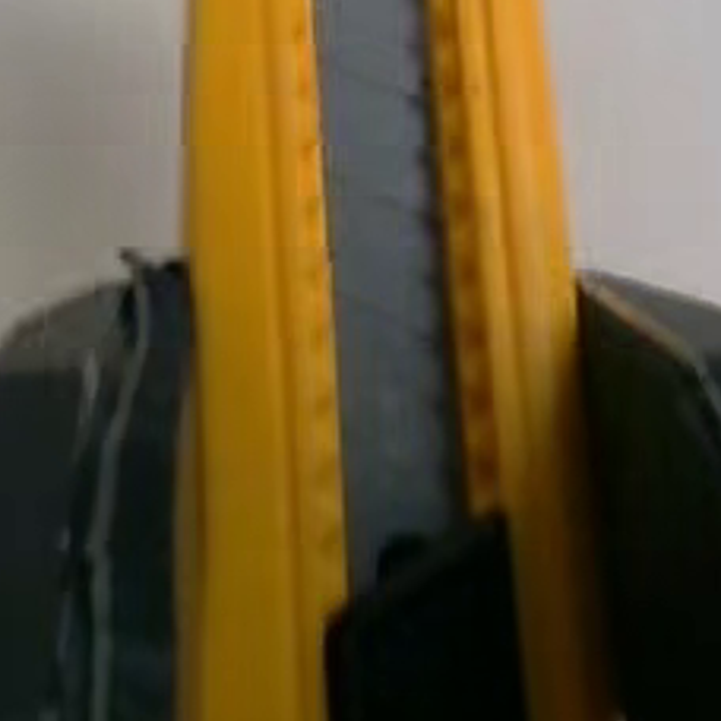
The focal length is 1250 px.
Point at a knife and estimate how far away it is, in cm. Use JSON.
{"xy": [374, 14], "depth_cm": 10.0}
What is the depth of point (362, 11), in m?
0.100
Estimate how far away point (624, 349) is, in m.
0.078
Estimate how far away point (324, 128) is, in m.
0.096
